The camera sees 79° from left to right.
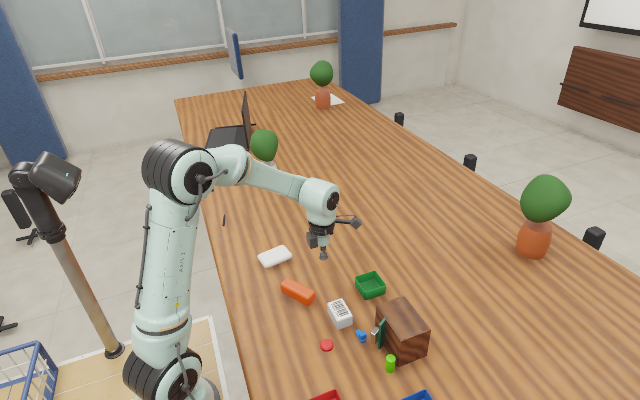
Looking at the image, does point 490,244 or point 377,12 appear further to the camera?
point 377,12

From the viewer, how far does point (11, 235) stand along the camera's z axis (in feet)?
10.551

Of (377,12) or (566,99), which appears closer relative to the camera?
(566,99)

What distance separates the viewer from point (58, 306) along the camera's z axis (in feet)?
8.290

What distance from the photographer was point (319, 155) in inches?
96.78

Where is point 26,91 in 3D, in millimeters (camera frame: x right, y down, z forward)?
(-2928, -1082, 3903)

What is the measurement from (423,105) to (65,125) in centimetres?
437.0

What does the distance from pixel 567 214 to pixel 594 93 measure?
1.642 m

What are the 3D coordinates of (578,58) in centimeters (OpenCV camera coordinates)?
(263.4, -144.2, 398.7)

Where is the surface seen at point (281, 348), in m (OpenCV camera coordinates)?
(-0.126, 0.486, 1.280)

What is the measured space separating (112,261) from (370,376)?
2388 millimetres

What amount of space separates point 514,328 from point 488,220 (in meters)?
0.620

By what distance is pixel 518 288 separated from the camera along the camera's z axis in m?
1.450

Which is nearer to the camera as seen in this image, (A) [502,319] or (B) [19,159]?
(A) [502,319]

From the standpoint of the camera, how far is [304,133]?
276.3cm

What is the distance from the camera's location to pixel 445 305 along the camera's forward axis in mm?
1399

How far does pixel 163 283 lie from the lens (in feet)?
2.276

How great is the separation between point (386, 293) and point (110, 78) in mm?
4156

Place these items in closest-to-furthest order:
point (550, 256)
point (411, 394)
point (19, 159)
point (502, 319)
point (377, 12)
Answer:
point (411, 394), point (502, 319), point (550, 256), point (19, 159), point (377, 12)

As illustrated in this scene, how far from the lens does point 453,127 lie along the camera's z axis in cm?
464.7

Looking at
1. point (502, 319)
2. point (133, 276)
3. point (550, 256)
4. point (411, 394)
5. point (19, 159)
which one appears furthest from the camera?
point (19, 159)

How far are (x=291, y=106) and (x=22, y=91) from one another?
9.226 feet

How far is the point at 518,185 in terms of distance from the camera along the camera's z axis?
349.4 centimetres
